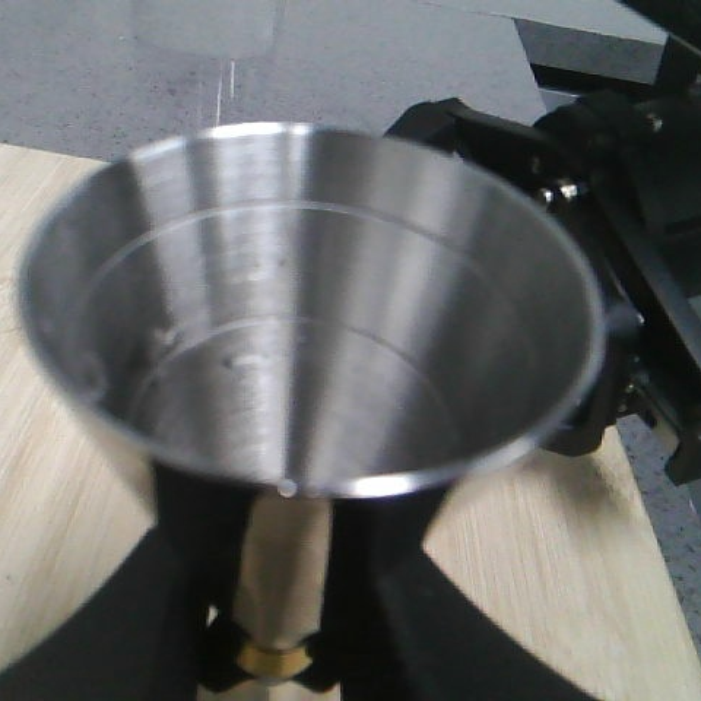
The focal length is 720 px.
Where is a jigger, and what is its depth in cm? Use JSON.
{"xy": [304, 324], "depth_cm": 11.6}
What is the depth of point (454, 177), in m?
0.097
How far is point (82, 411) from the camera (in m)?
0.061
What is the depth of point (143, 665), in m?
0.062
